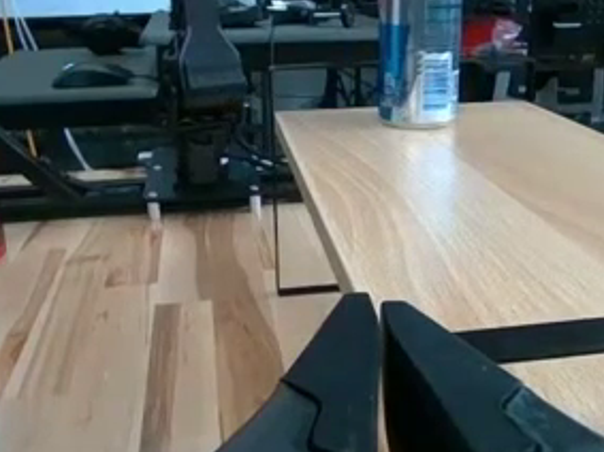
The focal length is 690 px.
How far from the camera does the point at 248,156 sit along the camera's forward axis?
80.1 cm

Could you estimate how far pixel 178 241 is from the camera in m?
0.673

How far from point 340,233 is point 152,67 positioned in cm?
104.7

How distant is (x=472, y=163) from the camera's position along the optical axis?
0.373 metres

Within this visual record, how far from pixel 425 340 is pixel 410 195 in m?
0.240

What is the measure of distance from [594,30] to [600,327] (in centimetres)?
240.3

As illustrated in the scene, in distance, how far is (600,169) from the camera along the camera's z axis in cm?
35.9

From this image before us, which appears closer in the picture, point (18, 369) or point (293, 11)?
point (18, 369)

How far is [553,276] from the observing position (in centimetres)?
23.6

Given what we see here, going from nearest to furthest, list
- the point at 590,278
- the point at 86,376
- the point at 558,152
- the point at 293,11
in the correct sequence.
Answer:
1. the point at 590,278
2. the point at 558,152
3. the point at 86,376
4. the point at 293,11

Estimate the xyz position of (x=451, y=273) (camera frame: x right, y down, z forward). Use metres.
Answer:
(0.052, 0.017, 0.240)

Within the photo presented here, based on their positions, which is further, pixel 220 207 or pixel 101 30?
pixel 101 30

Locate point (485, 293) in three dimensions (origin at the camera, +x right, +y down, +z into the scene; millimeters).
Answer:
(60, 22, 226)

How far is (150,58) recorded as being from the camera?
1362mm

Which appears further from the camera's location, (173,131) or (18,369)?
(173,131)

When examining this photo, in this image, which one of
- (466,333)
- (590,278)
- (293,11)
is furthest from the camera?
(293,11)

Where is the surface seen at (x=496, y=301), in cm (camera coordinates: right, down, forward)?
(6.3, 2.4, 22.2)

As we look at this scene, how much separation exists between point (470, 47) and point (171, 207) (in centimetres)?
212.9

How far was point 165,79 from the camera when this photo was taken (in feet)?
2.309

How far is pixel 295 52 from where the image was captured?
1.117 m

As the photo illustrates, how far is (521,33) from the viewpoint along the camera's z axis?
2575 millimetres

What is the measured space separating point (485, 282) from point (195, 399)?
251 millimetres

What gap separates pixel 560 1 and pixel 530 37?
151 millimetres
